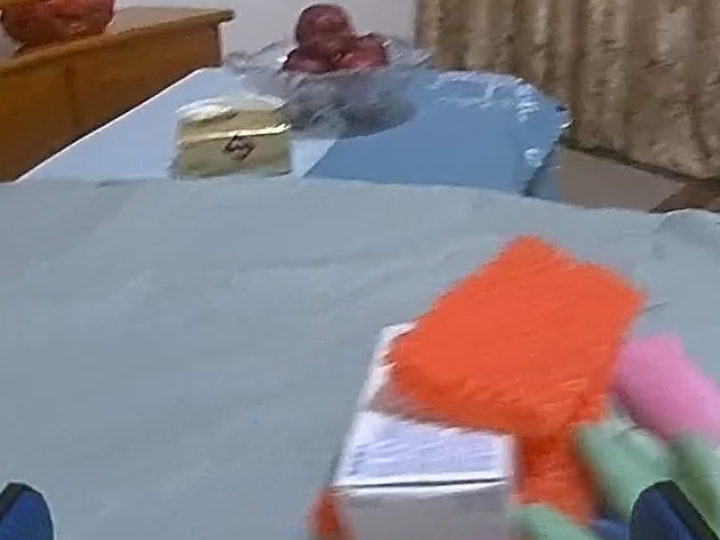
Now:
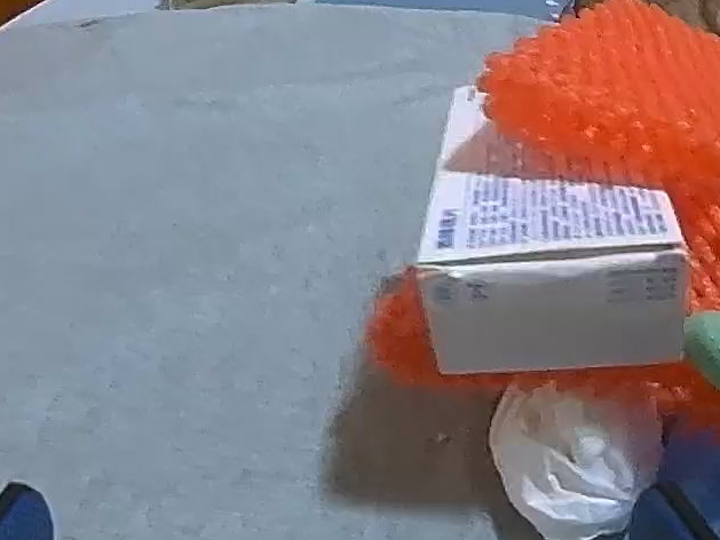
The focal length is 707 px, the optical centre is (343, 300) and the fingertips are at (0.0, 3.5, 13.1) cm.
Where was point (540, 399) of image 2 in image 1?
out of view
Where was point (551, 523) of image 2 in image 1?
out of view
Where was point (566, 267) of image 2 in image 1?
[428, 491]
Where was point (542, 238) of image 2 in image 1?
[416, 471]
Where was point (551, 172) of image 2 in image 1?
[432, 417]
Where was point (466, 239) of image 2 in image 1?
[368, 469]
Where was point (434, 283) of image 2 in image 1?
[345, 498]
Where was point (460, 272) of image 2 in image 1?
[361, 493]
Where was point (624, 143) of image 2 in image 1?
[485, 396]
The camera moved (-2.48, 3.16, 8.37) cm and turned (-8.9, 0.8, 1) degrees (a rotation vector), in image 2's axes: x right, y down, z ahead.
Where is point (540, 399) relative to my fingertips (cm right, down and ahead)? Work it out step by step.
Same point in image 1: out of view, so can't triangulate
Depth by eye ≈ 17.5 cm
Right of the camera = (x − centre x) × depth ÷ focal length = (540 − 343) × 17.5 ÷ 707 = 4.9 cm
Down from the camera = (y − centre y) × depth ÷ focal length = (399 − 300) × 17.5 ÷ 707 = 2.5 cm
Offset = (right, down, depth) − fingertips = (4.9, 2.5, 17.5) − (0.0, 3.5, 13.1) = (4.9, -1.0, 4.4) cm
Between the fingers? no
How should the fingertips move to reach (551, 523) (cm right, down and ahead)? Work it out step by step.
Same point in image 1: out of view, so can't triangulate
Depth by eye ≈ 17.3 cm
Right of the camera ≈ 5.4 cm
Down from the camera ≈ 5.8 cm
Offset = (right, down, depth) − fingertips = (5.4, 5.8, 17.3) − (0.0, 3.5, 13.1) = (5.4, 2.3, 4.2) cm
Between the fingers? no
